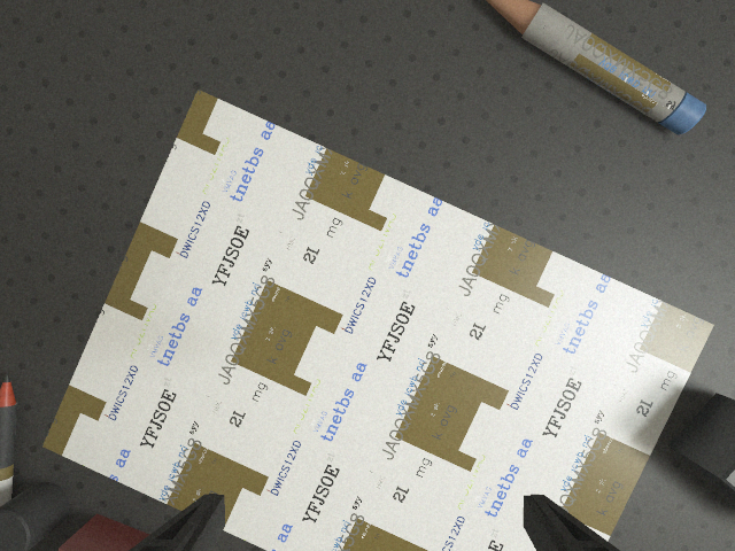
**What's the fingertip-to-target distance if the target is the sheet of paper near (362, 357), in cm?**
13.0 cm in a straight line.

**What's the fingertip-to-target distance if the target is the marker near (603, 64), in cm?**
22.1 cm in a straight line.

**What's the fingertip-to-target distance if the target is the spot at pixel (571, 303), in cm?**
17.0 cm in a straight line.

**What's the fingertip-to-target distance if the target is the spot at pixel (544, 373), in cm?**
15.7 cm in a straight line.

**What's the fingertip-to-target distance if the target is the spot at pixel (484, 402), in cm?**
14.3 cm in a straight line.

